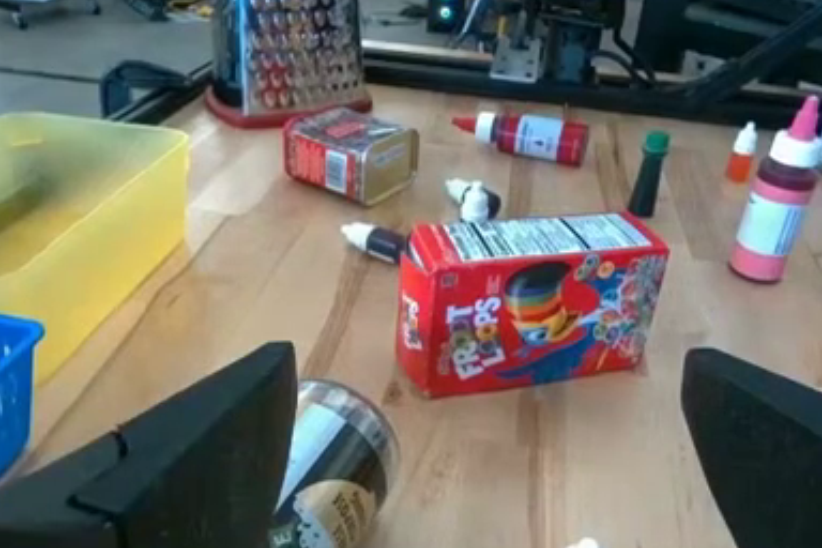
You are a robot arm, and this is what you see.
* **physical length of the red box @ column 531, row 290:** 12 cm.
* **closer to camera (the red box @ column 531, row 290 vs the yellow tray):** The red box.
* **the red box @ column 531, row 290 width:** 7 cm.
